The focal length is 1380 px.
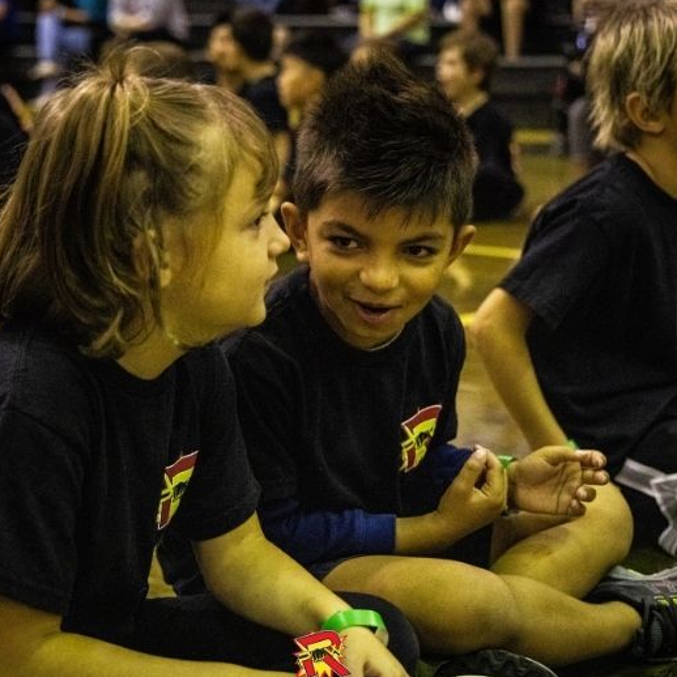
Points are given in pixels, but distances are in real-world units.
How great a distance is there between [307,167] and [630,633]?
2.07 feet

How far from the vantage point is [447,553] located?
1571 mm

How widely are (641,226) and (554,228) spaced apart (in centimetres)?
11

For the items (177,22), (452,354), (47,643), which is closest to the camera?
(47,643)

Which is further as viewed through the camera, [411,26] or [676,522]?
[411,26]

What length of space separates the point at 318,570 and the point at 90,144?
0.55 metres

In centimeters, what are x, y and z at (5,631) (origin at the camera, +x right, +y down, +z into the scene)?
(-27, 24, 111)

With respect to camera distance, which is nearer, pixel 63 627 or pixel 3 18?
pixel 63 627

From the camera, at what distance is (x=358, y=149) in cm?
140

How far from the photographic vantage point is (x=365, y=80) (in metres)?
1.45

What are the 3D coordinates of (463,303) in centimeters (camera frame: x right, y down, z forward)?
(27, -8, 303)

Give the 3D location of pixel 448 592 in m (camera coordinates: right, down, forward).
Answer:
(0.11, 0.26, 1.40)

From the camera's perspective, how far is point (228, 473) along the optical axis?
132cm

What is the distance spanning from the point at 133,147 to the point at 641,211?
3.03ft

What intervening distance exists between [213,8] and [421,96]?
20.0ft

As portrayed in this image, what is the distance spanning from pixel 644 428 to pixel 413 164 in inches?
27.2

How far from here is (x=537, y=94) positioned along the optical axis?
6.16 metres

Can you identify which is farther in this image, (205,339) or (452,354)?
(452,354)

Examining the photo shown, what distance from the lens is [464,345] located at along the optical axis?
1.60 m

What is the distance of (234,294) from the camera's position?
1.20 m

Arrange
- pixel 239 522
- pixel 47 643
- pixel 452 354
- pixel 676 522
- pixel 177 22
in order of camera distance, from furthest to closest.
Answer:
pixel 177 22
pixel 676 522
pixel 452 354
pixel 239 522
pixel 47 643

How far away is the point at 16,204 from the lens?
46.0 inches

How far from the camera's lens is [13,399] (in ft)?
3.58
